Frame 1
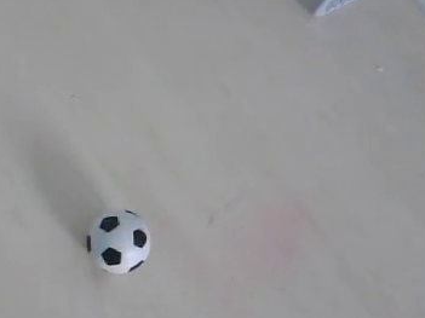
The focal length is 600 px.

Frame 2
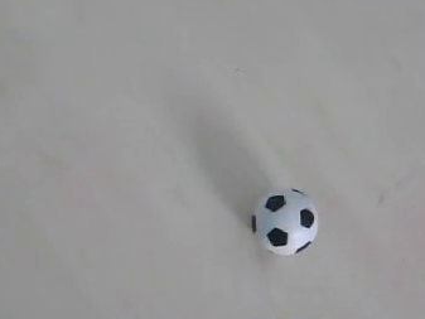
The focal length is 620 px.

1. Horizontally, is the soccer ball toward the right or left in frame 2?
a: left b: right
b: right
